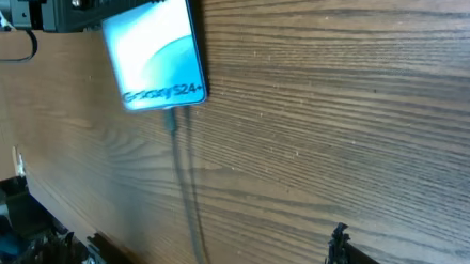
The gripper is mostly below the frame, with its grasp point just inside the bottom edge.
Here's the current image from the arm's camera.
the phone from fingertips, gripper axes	left: 46 mm, up: 23 mm, forward: 224 mm
